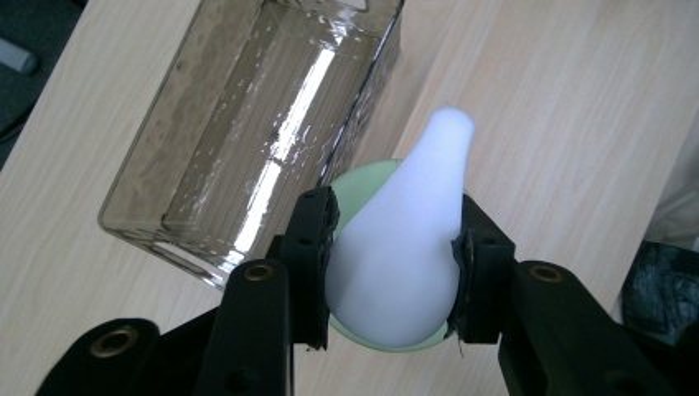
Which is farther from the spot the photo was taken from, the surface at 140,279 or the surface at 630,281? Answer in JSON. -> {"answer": "surface at 140,279"}
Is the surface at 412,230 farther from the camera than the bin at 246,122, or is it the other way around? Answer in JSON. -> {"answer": "bin at 246,122"}
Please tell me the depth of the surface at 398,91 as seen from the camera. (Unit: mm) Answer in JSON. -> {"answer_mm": 337}
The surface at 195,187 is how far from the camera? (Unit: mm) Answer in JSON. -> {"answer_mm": 351}
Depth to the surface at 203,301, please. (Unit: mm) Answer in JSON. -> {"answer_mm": 342}
